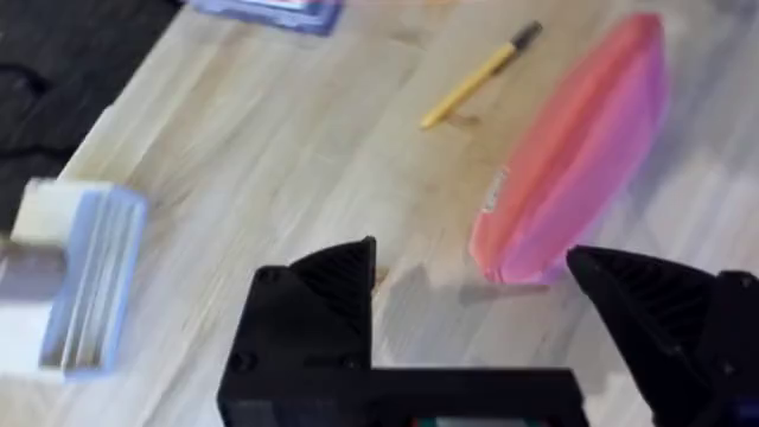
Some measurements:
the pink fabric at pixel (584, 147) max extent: 21.2 cm
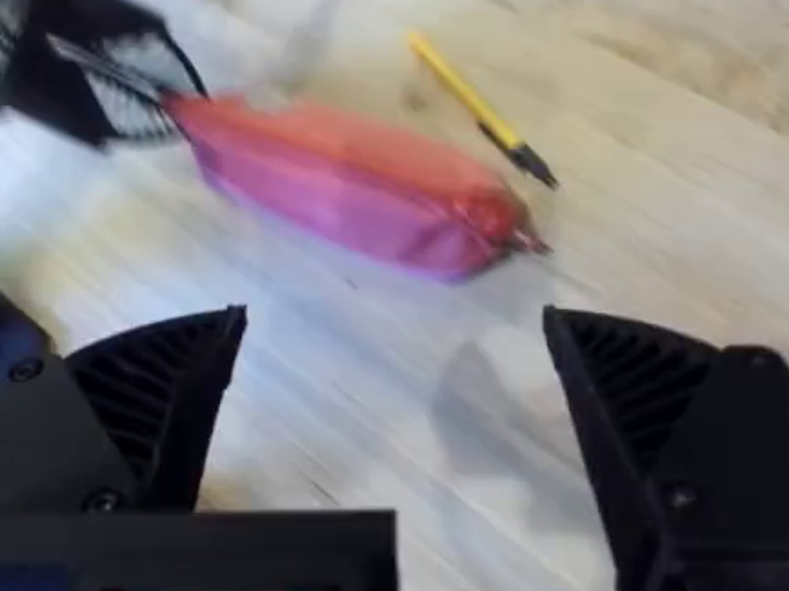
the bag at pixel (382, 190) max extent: 23.2 cm
